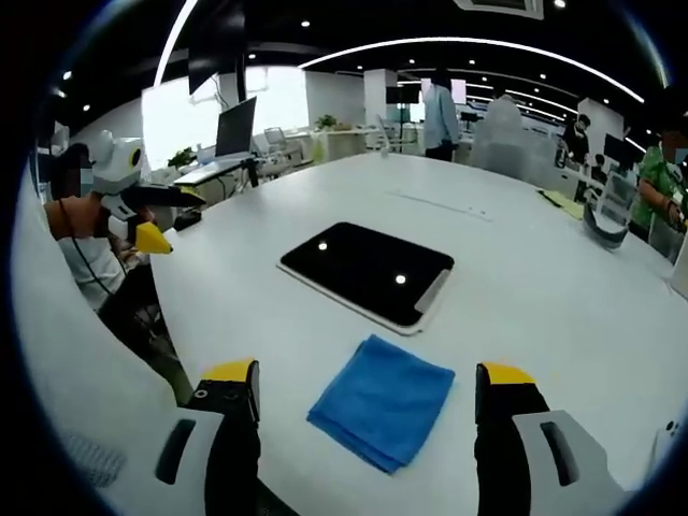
Operator: Of the surface at 448,119 and the surface at 335,130, which is a longer way from the camera?
Robot: surface at 335,130
Operator: Estimate how far from the lens the surface at 432,232 is. [centimeters] Digits only.
Robot: 41.0
Operator: Let me know the depth of the surface at 384,157. [centimeters] Digits only.
Robot: 107.1
Operator: How far from the surface at 335,130 is the surface at 267,215? [centimeters] Digits only.
Robot: 433.2
Operator: Say the depth of the surface at 199,280. [centimeters] Digits only.
Robot: 32.4
Operator: Quick one: depth of the surface at 270,95? [centimeters] Digits only.
Robot: 401.2
